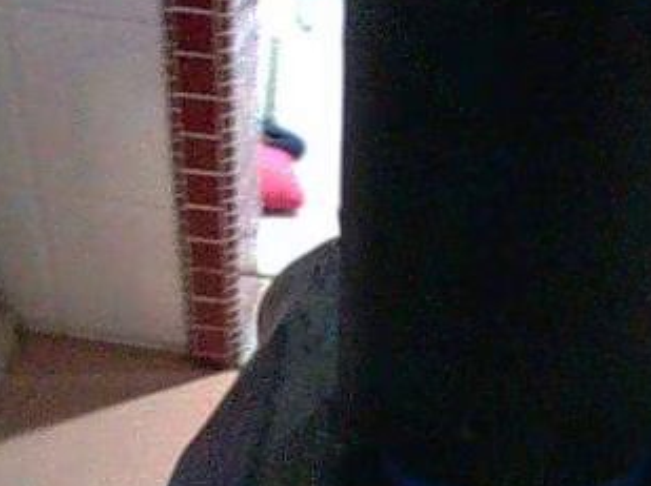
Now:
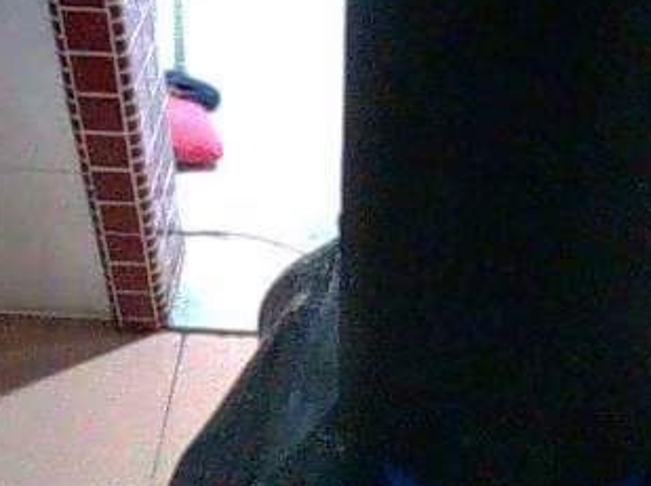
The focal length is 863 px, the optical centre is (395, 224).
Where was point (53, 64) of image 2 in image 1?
[162, 104]
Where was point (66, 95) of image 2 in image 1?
[171, 134]
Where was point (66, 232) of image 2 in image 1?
[154, 264]
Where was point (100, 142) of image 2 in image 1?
[197, 180]
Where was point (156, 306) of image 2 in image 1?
[230, 344]
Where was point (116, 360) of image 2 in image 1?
[188, 393]
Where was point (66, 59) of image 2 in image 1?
[174, 100]
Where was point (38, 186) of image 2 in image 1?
[134, 218]
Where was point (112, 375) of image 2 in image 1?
[183, 407]
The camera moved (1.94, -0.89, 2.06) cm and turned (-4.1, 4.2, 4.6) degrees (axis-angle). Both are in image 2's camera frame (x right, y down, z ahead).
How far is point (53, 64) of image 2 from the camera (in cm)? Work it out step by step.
Match in image 1: (162, 104)
Lens distortion: small
Without the rotation = (162, 104) rotated by (4.1, -4.2, -4.6) degrees = (78, 59)
Disparity in x = 78 - 53 = 25 px
Pixels from centre = 78 - 395 = -317 px
Depth = (focal length * move right - pixels from centre * move ahead) / disparity = (863 * 1.94 - (-317) * 2.06) / 25 = (1674.22 - (-653.02)) / 25 = 2327.24 / 25 = 93.1 cm
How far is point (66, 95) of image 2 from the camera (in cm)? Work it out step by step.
Match in image 1: (171, 134)
Lens distortion: small
Without the rotation = (171, 134) rotated by (4.1, -4.2, -4.6) degrees = (90, 90)
Disparity in x = 90 - 66 = 24 px
Pixels from centre = 90 - 395 = -305 px
Depth = (focal length * move right - pixels from centre * move ahead) / disparity = (863 * 1.94 - (-305) * 2.06) / 24 = (1674.22 - (-628.3)) / 24 = 2302.52 / 24 = 95.9 cm
